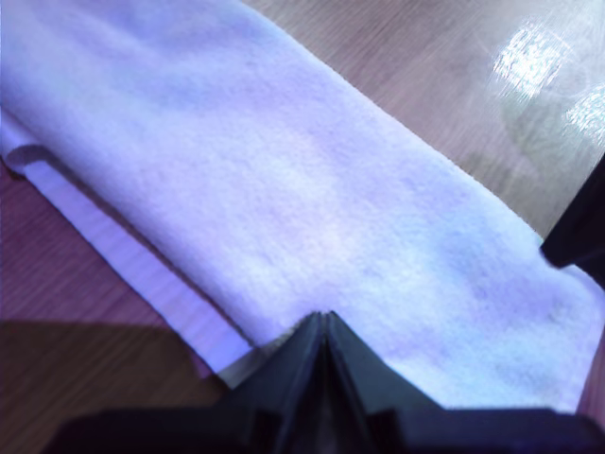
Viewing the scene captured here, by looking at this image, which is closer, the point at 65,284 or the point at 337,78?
the point at 65,284

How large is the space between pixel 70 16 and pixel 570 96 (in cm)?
29.9

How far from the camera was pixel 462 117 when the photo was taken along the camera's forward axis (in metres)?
0.242

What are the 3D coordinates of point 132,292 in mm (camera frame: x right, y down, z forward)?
(-55, 19, 135)

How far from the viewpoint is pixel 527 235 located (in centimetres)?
16.1

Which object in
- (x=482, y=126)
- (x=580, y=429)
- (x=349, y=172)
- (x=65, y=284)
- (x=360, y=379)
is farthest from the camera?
(x=482, y=126)

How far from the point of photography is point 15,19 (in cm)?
15.4

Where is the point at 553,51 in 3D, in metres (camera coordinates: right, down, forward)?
(0.184, -0.136, 0.324)

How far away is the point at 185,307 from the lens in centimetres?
13.2

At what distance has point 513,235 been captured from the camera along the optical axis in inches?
6.28

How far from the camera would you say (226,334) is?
0.130 metres

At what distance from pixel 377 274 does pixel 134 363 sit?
7.9 cm

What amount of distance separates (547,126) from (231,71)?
0.655ft

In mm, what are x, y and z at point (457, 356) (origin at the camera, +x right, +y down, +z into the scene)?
(47, 40, 137)

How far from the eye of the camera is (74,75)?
0.490ft

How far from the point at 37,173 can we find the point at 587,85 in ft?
1.140

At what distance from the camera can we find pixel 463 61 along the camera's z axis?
276mm

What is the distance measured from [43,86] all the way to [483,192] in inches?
6.37

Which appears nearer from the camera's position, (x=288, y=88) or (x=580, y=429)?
(x=580, y=429)

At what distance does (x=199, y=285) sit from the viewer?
0.131 meters

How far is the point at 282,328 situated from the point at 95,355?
0.174ft

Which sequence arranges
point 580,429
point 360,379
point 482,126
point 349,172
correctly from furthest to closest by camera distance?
point 482,126 → point 349,172 → point 360,379 → point 580,429

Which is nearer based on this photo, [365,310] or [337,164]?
[365,310]
